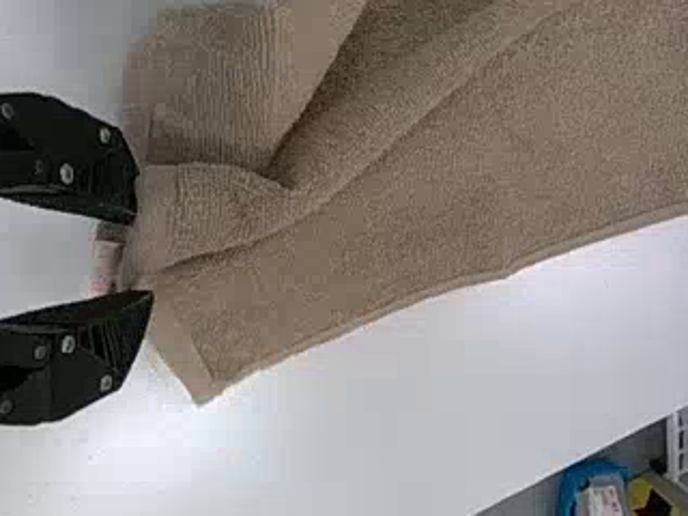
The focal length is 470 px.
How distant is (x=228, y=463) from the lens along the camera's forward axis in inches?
12.07

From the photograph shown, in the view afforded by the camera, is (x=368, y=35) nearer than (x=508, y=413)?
Yes

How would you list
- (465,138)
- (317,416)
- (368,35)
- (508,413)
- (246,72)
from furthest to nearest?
1. (508,413)
2. (317,416)
3. (465,138)
4. (368,35)
5. (246,72)

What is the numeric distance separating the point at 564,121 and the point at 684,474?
217.2 centimetres

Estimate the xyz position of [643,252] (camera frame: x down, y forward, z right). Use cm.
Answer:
(-0.4, 35.1, 21.6)

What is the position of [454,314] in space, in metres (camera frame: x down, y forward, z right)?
(0.038, 0.320, 0.073)

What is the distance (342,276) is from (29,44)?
192mm

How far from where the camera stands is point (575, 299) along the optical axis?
0.348m

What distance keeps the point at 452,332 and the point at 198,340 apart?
0.552 ft

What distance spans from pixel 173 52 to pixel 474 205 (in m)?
0.183

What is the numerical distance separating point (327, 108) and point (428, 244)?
103mm

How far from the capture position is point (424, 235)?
28.1 centimetres

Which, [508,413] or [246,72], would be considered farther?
[508,413]

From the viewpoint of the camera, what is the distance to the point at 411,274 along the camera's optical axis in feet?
0.943

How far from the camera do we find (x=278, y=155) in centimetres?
22.8

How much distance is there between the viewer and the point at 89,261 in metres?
0.234

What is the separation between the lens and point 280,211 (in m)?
0.218

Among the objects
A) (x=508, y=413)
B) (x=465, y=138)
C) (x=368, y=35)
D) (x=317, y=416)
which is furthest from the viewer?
(x=508, y=413)

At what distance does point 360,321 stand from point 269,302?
0.191 feet

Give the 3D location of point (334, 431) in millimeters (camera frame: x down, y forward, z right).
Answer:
(120, 324, -7)

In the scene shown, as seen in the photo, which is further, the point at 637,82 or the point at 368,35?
the point at 637,82

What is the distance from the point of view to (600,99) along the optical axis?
11.01 inches

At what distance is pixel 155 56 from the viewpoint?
205mm
